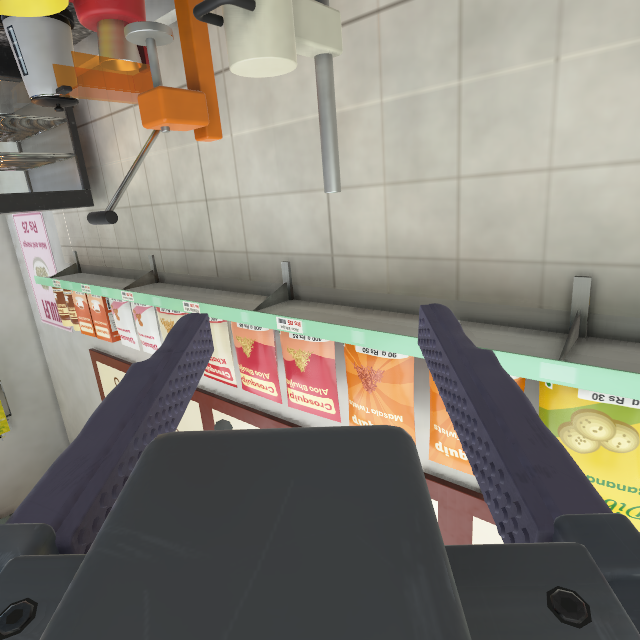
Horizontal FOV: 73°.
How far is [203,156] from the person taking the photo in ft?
3.925

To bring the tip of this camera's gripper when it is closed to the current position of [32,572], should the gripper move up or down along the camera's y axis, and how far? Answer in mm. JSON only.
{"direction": "down", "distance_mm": 31}

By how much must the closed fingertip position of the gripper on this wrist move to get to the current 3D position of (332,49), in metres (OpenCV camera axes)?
(0.021, -0.404, 0.468)

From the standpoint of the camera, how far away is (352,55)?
835 millimetres

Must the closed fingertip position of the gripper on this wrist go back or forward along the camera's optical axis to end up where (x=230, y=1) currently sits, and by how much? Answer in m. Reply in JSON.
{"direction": "forward", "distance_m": 0.313}

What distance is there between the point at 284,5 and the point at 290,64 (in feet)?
0.205

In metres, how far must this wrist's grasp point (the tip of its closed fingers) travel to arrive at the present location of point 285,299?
0.949

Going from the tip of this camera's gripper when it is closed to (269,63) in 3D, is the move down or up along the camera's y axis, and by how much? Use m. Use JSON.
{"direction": "up", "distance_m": 0.331}

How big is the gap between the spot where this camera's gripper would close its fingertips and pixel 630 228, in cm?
66.6

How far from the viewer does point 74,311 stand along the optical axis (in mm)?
1766

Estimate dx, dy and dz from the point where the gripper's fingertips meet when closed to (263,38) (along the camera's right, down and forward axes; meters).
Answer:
(-0.066, -0.345, 0.352)

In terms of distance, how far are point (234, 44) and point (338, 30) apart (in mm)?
194

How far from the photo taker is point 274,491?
4.1 centimetres

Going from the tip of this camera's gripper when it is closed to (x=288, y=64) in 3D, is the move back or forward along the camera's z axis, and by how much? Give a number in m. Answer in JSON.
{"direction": "forward", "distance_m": 0.391}

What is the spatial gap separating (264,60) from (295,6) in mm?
105

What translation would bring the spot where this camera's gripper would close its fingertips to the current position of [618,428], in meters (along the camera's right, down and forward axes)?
(0.409, 0.145, 0.416)

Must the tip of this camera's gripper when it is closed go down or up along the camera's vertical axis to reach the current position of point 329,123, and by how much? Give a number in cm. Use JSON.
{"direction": "up", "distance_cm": 30.9}

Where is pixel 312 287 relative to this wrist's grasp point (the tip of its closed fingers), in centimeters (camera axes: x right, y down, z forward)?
(-1.6, -8.4, 90.0)

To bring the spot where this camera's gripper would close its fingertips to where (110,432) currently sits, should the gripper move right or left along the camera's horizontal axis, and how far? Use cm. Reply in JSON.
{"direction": "left", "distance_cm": 4.7}

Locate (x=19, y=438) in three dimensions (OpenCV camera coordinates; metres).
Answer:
(-1.825, 0.720, 2.604)
